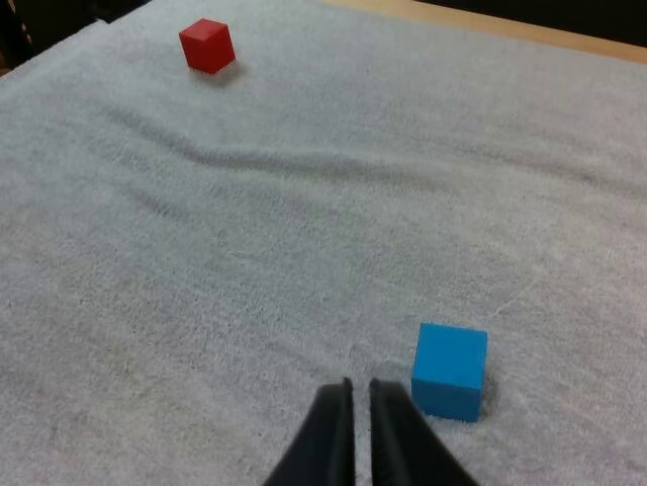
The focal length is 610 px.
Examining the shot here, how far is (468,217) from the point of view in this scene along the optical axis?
0.478 meters

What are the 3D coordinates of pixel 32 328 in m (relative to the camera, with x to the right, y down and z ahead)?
(-0.214, 0.054, 0.446)

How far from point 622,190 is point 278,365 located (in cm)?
29.6

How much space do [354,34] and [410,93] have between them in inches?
5.36

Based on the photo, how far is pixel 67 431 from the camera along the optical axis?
38.6cm

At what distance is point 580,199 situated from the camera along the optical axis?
0.477 metres

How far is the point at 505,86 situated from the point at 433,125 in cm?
9.0

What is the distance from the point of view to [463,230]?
18.46 inches

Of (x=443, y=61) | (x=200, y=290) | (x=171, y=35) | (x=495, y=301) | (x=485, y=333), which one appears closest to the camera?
(x=485, y=333)

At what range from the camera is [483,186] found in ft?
1.638

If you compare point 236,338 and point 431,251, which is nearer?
point 236,338

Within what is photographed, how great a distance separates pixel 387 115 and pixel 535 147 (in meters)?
0.137

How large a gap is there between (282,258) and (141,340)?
117 millimetres

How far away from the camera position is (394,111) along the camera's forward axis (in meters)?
0.583

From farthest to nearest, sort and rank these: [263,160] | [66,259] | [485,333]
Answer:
[263,160] > [66,259] > [485,333]

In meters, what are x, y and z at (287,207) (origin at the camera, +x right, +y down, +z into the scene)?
(-0.036, -0.038, 0.508)

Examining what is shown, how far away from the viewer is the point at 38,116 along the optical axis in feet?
2.103

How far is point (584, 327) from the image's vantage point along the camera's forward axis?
39.9 centimetres

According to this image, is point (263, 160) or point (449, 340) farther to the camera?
point (263, 160)

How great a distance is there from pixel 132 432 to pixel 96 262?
0.524 ft

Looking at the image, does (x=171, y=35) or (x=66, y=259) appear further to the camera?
(x=171, y=35)

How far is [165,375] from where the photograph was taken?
40.7 cm

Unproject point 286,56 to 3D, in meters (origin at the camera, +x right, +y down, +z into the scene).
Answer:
(-0.048, -0.214, 0.673)
